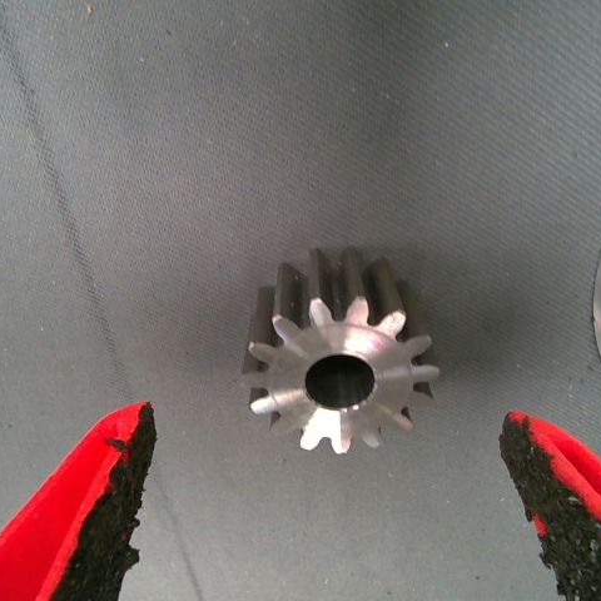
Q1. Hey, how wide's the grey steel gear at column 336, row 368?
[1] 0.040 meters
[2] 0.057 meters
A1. 1

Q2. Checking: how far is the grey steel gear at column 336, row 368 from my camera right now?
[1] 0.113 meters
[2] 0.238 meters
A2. 1

